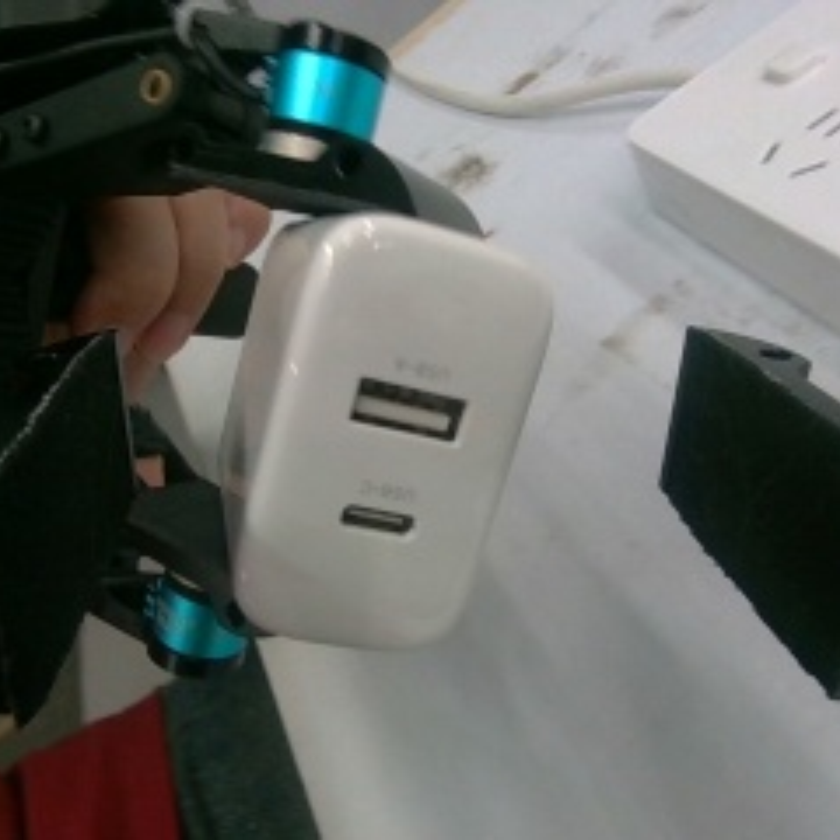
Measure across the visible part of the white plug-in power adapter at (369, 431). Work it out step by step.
Physical span ≈ 5.9 cm
Endpoints: (313, 640), (426, 224)
Span in the image = √((426 − 313)² + (640 − 224)²) = 431 px
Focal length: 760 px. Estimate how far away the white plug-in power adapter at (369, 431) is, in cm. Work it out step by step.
Depth = focal length × physical span ÷ span in the image = 760 × 5.9 ÷ 431 = 10.4 cm
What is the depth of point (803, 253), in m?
0.181
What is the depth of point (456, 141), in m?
0.367
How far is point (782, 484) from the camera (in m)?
0.091
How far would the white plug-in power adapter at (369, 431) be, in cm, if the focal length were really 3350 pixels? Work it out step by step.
Depth = focal length × physical span ÷ span in the image = 3350 × 5.9 ÷ 431 = 45.9 cm
